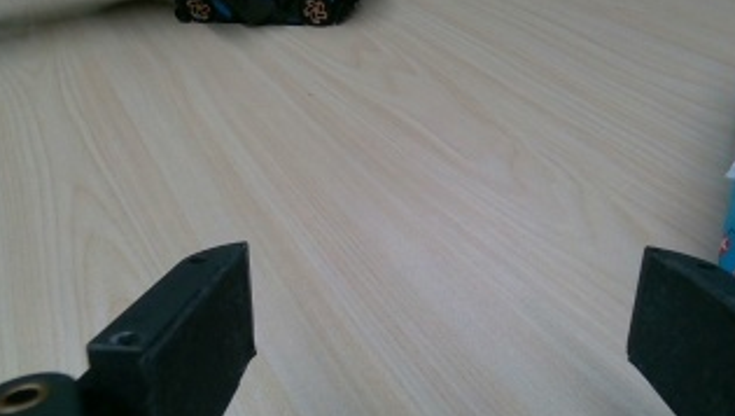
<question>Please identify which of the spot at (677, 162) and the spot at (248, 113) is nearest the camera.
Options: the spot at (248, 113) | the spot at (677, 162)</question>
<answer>the spot at (677, 162)</answer>
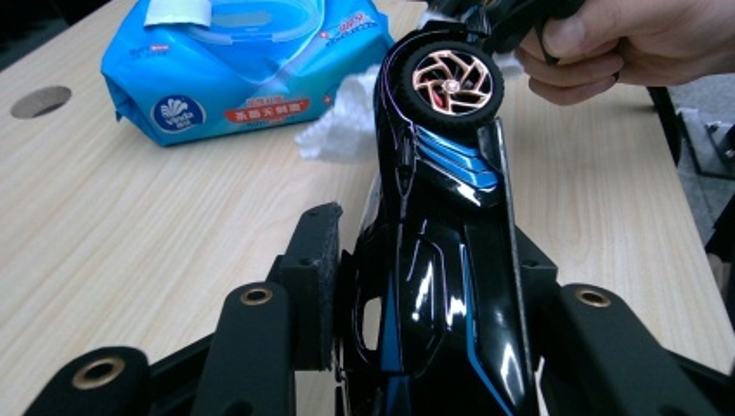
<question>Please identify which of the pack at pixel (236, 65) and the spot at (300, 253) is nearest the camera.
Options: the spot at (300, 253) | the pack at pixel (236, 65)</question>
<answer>the spot at (300, 253)</answer>
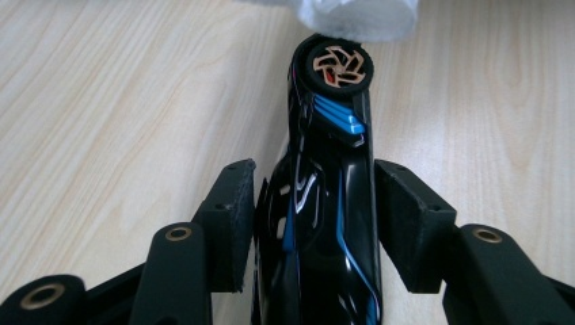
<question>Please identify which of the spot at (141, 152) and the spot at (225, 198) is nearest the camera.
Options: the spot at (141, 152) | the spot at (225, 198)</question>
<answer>the spot at (225, 198)</answer>
